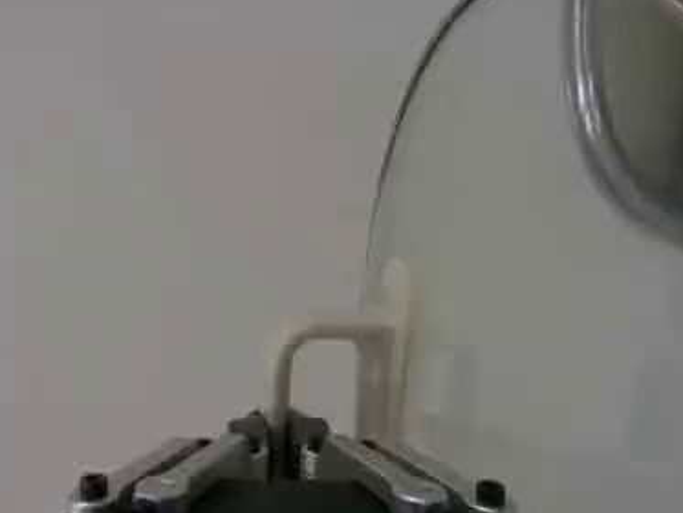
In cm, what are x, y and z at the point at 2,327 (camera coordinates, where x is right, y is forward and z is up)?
(-28.7, 47.4, -6.0)

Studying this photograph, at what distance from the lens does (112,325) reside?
479 millimetres

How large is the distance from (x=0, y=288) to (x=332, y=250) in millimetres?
279

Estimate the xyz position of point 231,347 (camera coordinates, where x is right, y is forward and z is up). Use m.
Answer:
(-0.091, 0.488, -0.075)

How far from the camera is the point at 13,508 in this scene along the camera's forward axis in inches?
19.40

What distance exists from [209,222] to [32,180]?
0.500 ft

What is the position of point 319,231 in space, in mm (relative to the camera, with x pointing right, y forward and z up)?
(-19, 482, 19)

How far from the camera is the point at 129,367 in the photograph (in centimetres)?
48.5

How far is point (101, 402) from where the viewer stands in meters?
0.487

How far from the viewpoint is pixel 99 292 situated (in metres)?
0.475

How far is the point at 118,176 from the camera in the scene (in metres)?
0.469

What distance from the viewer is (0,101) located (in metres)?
0.464

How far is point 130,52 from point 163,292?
196 millimetres

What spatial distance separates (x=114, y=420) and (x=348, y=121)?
31.5cm

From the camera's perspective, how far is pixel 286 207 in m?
0.478

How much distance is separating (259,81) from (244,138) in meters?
0.046

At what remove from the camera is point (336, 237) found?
1.586 ft

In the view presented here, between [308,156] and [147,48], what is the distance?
158 mm
